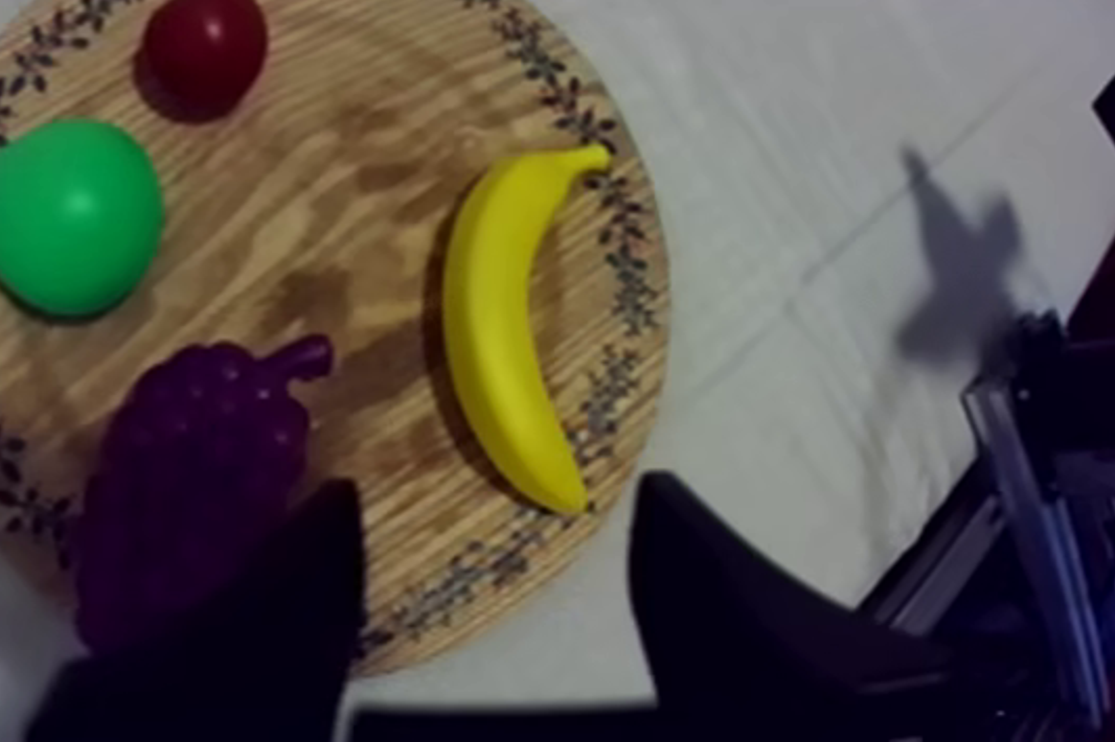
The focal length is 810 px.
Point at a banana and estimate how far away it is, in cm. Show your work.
Position in the image: (507, 333)
Edge pixels: (508, 481), (530, 154)
Span in the image = √((530 - 508)² + (481 - 154)²) = 328 px
True span ≈ 13.7 cm
Depth = focal length × true span / span in the image = 810 × 13.7 / 328 = 33.8 cm
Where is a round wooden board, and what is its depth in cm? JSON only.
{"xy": [352, 230], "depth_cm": 33.5}
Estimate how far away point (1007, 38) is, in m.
0.514
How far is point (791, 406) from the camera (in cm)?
38.9
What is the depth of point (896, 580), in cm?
40.8
